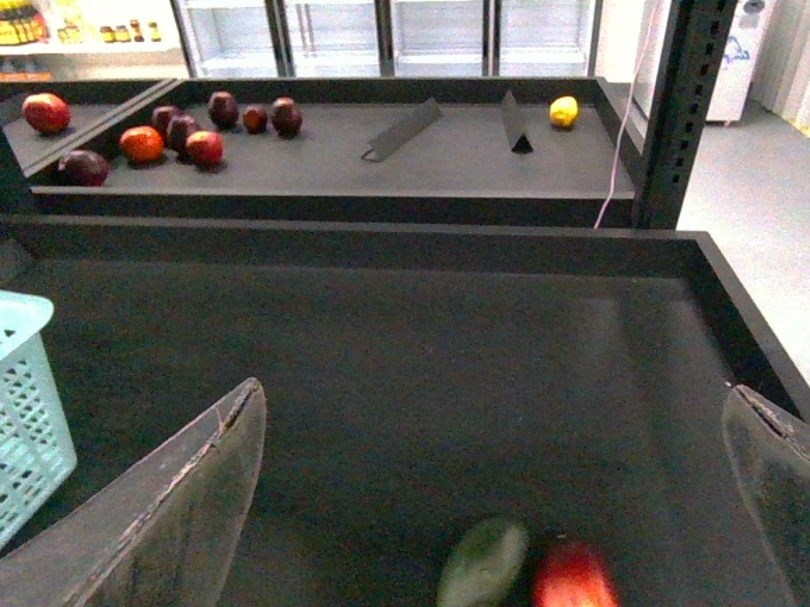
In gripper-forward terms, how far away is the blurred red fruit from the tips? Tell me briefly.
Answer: Looks like 17.3 centimetres.
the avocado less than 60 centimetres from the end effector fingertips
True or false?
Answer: True
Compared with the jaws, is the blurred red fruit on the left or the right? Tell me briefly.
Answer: Easy: right.
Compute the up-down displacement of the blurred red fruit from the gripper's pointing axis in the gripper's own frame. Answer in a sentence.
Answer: I'd say 33.7 centimetres down.
